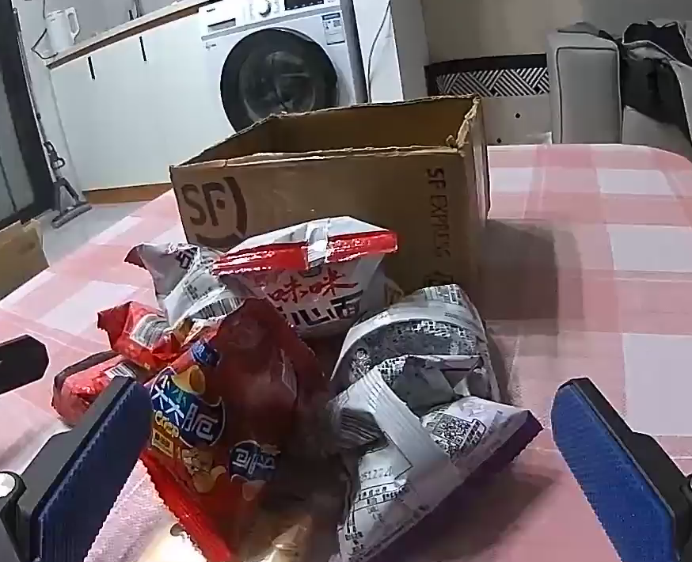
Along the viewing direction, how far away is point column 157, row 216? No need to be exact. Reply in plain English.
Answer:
Its depth is about 622 mm.
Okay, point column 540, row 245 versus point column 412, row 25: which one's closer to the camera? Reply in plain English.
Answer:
Point column 540, row 245 sits closer.
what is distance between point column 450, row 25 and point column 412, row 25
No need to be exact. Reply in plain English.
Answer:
~275 mm
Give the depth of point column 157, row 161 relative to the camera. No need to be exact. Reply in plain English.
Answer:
2693 mm.
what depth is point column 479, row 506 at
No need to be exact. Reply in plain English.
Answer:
Roughly 210 mm from the viewpoint.
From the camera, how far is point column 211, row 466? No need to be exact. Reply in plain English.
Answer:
Estimated at 192 mm.
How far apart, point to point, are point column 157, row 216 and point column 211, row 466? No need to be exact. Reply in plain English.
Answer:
Close to 502 mm.
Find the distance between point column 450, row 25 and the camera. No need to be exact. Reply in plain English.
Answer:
I'd estimate 2242 mm.
